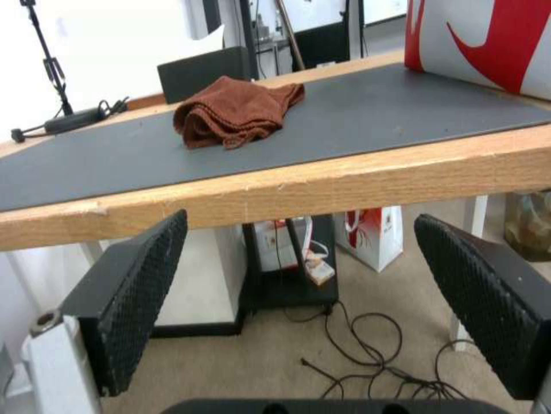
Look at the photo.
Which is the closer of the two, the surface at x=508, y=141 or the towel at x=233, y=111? The surface at x=508, y=141.
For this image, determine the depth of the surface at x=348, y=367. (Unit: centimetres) Around 104.1 centimetres.
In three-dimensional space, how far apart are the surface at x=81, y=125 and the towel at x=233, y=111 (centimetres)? Around 62.4 centimetres, point to point.
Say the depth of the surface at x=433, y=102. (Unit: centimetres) Around 34.3 centimetres.
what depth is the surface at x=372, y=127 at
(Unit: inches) Close to 12.3 inches.
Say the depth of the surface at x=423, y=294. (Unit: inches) It's roughly 47.6 inches from the lens.
